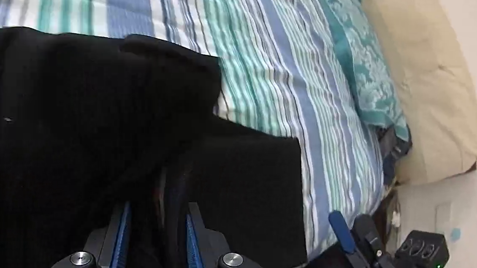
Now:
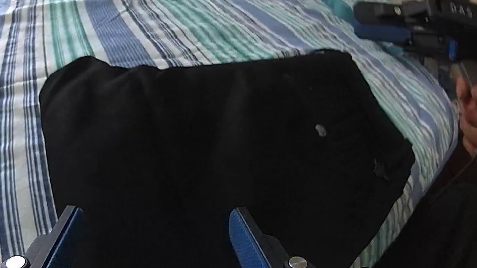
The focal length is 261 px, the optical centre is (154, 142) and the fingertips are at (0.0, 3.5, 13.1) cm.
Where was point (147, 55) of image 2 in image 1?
[149, 9]
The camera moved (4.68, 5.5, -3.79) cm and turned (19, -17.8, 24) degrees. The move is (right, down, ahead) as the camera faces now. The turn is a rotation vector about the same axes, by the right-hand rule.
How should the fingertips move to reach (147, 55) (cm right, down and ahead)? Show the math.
Match in image 1: (149, 9)
Lens distortion: too large to triangulate
Depth by eye ≈ 32.0 cm
Right of the camera ≈ -0.9 cm
Down from the camera ≈ -11.2 cm
From the fingertips = (right, down, depth) − fingertips = (-0.9, -11.2, 32.0) − (0.0, 3.5, 13.1) = (-0.9, -14.7, 18.9) cm
Between the fingers? no
